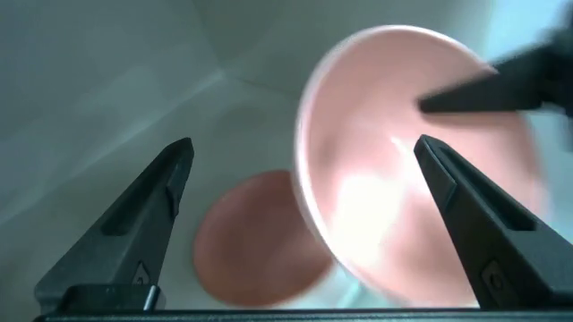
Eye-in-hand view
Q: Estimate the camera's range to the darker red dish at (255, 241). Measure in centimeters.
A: 31.4 cm.
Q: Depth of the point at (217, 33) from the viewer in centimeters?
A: Depth: 56.7 cm.
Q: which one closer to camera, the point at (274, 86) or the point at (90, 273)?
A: The point at (90, 273) is in front.
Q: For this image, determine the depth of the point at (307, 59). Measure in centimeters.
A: Maybe 45.8 cm.
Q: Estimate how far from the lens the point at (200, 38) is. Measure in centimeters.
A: I'd estimate 58.5 cm.
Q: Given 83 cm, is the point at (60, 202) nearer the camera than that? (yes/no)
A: Yes
